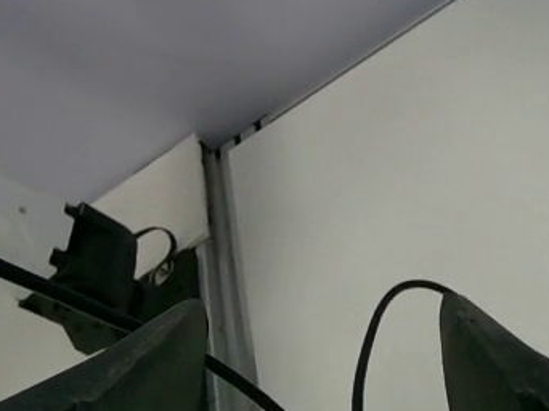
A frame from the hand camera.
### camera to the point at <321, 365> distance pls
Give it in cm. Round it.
~46 centimetres

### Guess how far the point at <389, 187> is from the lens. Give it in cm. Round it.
~53 centimetres

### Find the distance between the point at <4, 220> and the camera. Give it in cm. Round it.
~44 centimetres

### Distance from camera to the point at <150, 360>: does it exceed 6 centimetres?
yes

